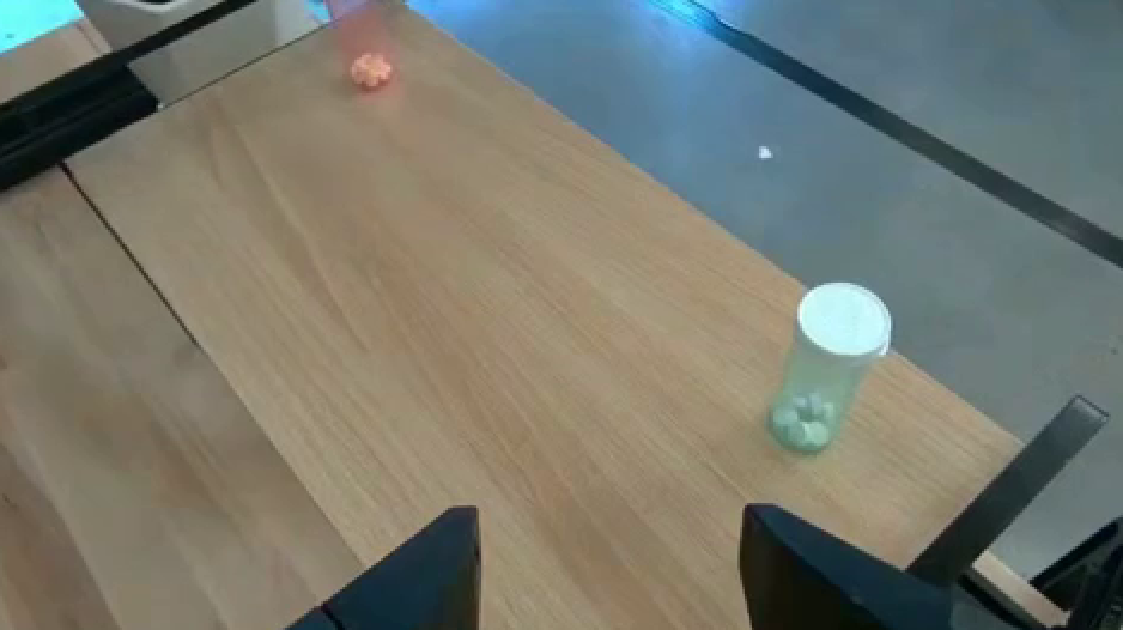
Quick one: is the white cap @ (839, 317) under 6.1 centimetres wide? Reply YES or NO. YES
